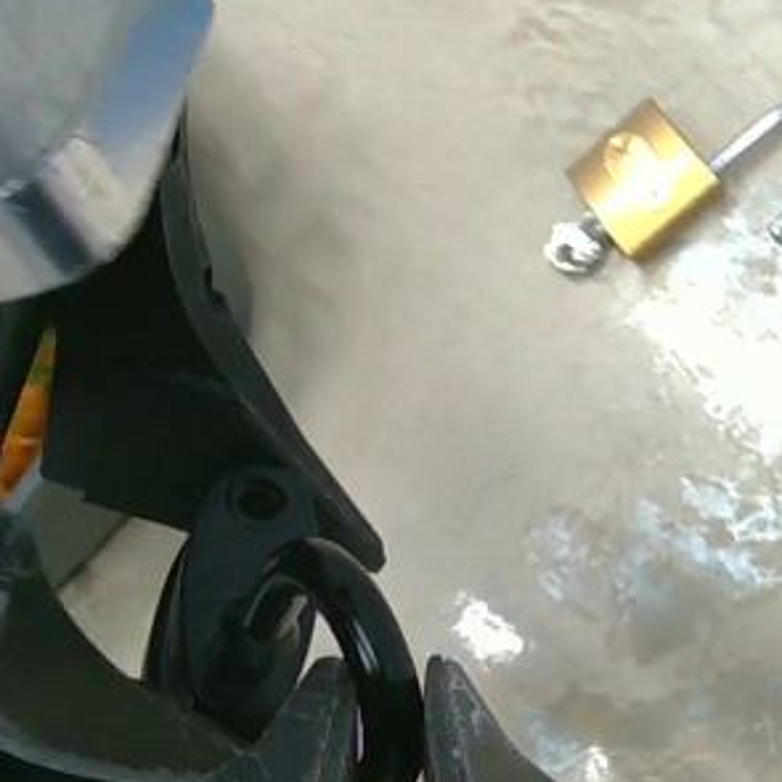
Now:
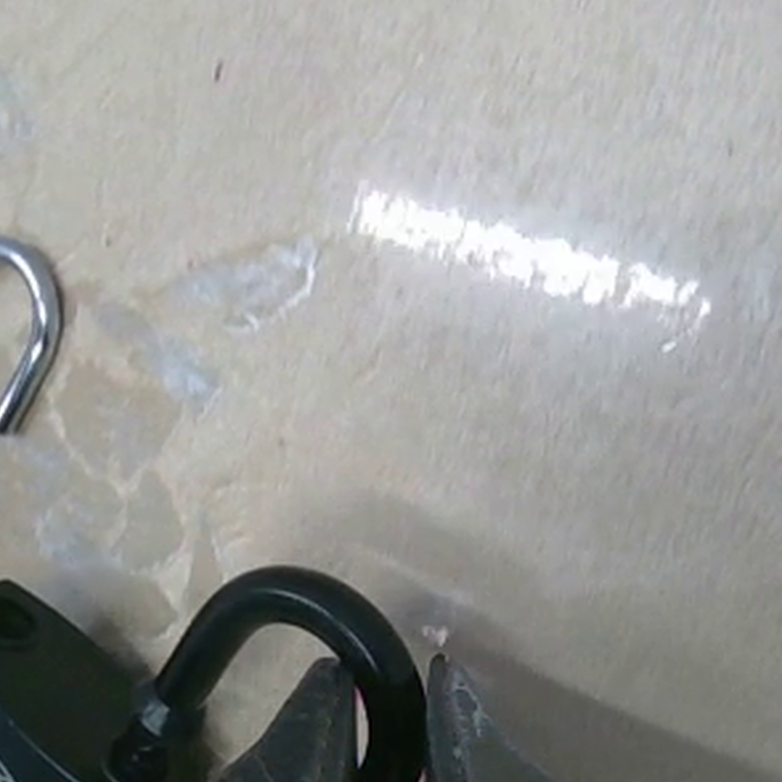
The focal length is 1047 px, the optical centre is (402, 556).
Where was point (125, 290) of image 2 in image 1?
out of view
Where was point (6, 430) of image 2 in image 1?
[777, 236]
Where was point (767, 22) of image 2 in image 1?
out of view
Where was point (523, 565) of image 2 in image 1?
out of view
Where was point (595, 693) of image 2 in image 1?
out of view
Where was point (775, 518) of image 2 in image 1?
out of view
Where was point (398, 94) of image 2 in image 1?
out of view
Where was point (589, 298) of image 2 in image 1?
out of view
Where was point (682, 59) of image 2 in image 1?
out of view
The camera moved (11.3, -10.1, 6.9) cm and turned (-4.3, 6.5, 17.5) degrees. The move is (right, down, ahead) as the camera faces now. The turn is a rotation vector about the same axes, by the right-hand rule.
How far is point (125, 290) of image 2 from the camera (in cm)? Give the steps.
In image 1: out of view, so can't triangulate
Depth by eye ~ 19.0 cm
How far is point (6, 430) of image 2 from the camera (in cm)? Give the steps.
In image 1: (777, 236)
Lens distortion: small
Without the rotation = (777, 236) rotated by (4.3, -6.5, -17.5) degrees = (534, 78)
Parallax in x = 534 - 6 = 528 px
Pixels from centre = 534 - 402 = 132 px
Depth = (focal length * move right - pixels from centre * move ahead) / parallax = (1047 * 11.3 - 132 * 6.9) / 528 = (11831.1 - 910.8) / 528 = 10920.3 / 528 = 20.7 cm
